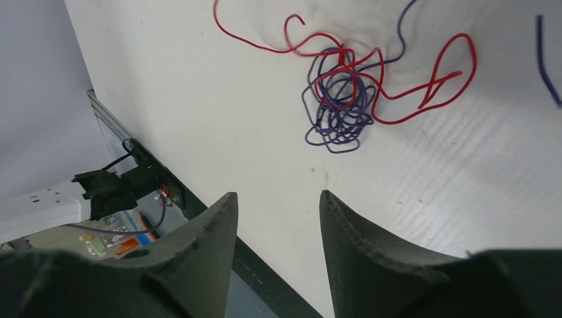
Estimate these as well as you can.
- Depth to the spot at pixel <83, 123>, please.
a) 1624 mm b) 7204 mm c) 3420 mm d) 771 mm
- d)
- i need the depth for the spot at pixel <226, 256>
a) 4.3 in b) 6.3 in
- a)
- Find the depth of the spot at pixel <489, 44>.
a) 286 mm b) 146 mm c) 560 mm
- b)
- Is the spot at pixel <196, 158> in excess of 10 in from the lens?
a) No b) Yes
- b)
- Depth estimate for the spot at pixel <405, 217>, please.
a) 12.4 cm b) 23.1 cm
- b)
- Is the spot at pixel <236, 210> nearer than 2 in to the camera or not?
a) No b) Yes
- a)
